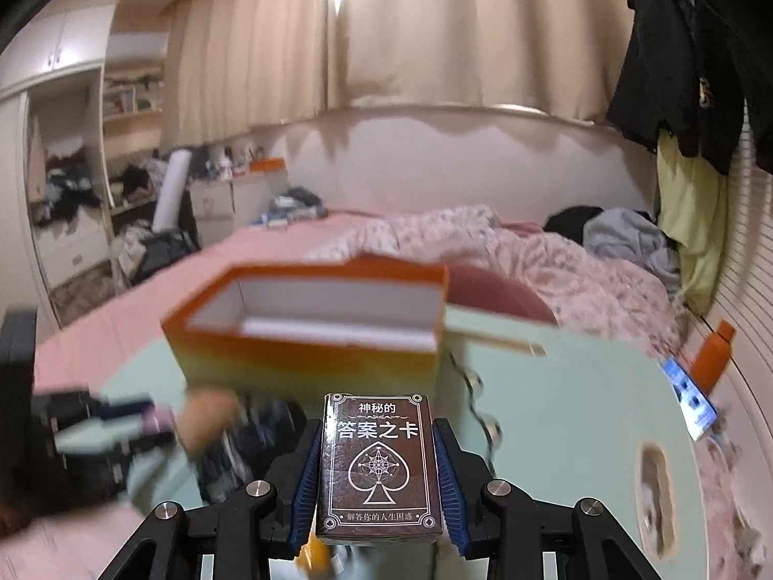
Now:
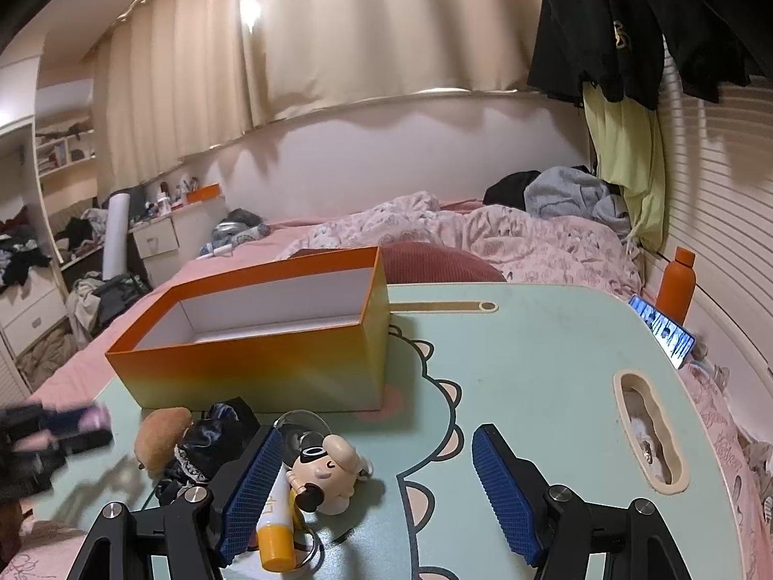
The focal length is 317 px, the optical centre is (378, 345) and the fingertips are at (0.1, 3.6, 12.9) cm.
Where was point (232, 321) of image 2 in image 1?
[286, 309]
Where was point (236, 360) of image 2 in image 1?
[292, 356]
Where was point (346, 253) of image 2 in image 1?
[413, 269]
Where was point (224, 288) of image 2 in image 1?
[285, 278]
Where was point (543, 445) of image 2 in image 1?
[559, 492]
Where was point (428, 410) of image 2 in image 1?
[469, 444]
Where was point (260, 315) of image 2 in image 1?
[316, 309]
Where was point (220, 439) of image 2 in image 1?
[274, 438]
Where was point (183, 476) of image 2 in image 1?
[230, 466]
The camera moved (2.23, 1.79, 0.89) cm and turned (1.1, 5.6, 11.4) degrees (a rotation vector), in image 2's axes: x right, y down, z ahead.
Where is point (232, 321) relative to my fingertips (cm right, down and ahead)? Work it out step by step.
In image 1: (286, 309)
Lens distortion: too large to triangulate
Depth by eye ≈ 32.4 cm
Right of the camera ≈ -16.1 cm
Down from the camera ≈ -2.6 cm
From the fingertips = (right, down, depth) − fingertips = (-16.1, -2.6, 32.4) − (0.1, 3.6, 12.9) = (-16.2, -6.2, 19.5) cm
Between the fingers? no
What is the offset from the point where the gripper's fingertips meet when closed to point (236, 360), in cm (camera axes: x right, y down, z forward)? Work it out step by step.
In image 1: (292, 356)
Lens distortion: too large to triangulate
Depth by eye ≈ 18.6 cm
Right of the camera ≈ -9.0 cm
Down from the camera ≈ 1.0 cm
From the fingertips = (right, down, depth) − fingertips = (-9.0, 1.0, 18.6) − (0.1, 3.6, 12.9) = (-9.1, -2.6, 5.7) cm
Between the fingers? no
